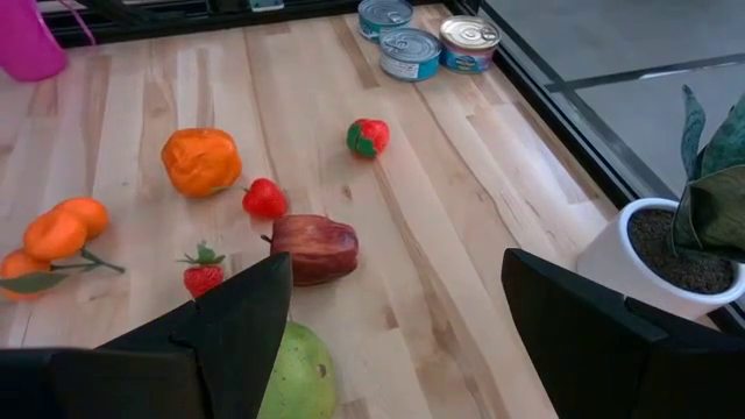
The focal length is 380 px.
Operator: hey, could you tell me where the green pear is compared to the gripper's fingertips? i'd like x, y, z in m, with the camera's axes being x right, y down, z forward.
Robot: -0.054, 0.094, 0.124
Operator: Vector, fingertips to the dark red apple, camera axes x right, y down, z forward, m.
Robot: -0.052, 0.010, 0.200
